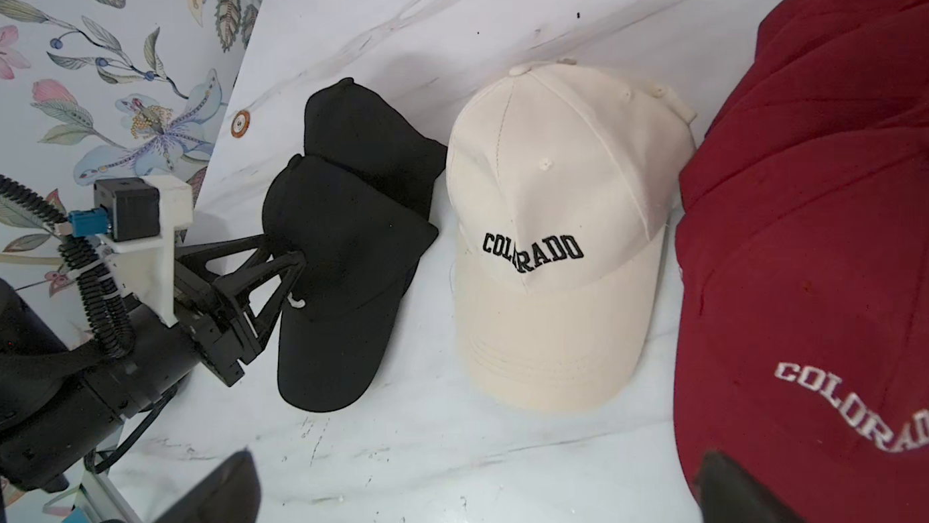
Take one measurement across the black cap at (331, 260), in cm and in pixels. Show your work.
Actual size ~ 20.9 cm
Opposite edges: (278, 383), (365, 183)
Size in the image = sqrt((365 - 278)**2 + (383 - 183)**2) = 218 px
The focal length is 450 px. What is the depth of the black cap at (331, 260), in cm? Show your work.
Distance = focal length * actual size / size in the image = 450 * 20.9 / 218 = 43.1 cm
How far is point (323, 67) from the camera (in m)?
0.588
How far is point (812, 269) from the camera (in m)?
0.186
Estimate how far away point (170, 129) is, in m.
0.684
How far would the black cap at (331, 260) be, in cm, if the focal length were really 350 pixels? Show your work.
Distance = focal length * actual size / size in the image = 350 * 20.9 / 218 = 33.6 cm
